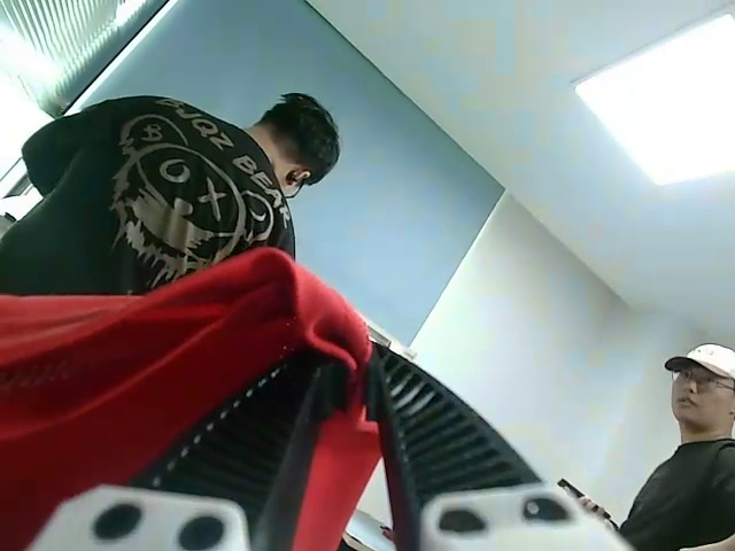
In camera coordinates, the surface at (477, 172) has a depth of 2.57 metres.
The distance between the lens and the surface at (363, 196) is 2.33 metres.
The camera depth at the surface at (531, 68) is 1.94 metres.
The surface at (577, 150) appears at a camera distance of 2.17 metres.
Depth-wise, the surface at (570, 310) exceeds the surface at (495, 117) by 0.52 metres.
From the surface at (407, 199) to the surface at (570, 310) it is 1.11 metres.
Looking through the camera, the surface at (407, 199) is about 2.42 metres away.
